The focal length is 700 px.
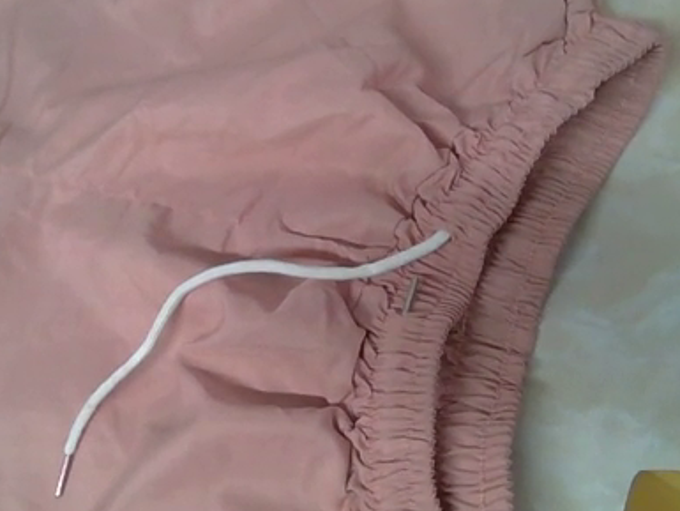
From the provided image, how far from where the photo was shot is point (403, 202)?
12.70 inches

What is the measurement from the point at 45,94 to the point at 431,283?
0.982 feet

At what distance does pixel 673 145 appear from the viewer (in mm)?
311

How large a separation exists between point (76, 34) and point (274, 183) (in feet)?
0.685

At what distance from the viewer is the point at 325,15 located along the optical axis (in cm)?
40.1

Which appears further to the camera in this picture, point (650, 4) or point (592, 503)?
point (650, 4)

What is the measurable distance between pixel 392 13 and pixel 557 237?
16.7 cm

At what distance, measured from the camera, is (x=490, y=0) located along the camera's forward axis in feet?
1.201

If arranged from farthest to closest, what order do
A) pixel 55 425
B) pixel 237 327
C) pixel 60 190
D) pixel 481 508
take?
pixel 60 190 → pixel 55 425 → pixel 237 327 → pixel 481 508

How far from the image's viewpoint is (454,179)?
308 mm

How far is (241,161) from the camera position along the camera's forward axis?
36.9cm

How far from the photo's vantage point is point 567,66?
0.310 meters

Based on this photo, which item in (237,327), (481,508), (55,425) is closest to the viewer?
(481,508)

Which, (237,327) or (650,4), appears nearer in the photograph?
(237,327)

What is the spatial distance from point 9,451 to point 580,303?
274 mm

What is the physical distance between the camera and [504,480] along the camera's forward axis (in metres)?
0.258

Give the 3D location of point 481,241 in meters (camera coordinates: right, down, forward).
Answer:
(0.058, -0.006, 0.293)

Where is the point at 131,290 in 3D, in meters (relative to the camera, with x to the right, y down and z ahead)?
(-0.108, 0.018, 0.353)

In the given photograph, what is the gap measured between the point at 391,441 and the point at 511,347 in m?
0.063

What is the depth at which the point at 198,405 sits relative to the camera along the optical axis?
0.985 ft

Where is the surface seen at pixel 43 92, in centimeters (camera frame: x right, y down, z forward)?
(-19.6, -10.7, 44.1)

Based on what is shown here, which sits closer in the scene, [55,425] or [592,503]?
[592,503]

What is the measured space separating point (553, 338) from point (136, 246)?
0.210 meters
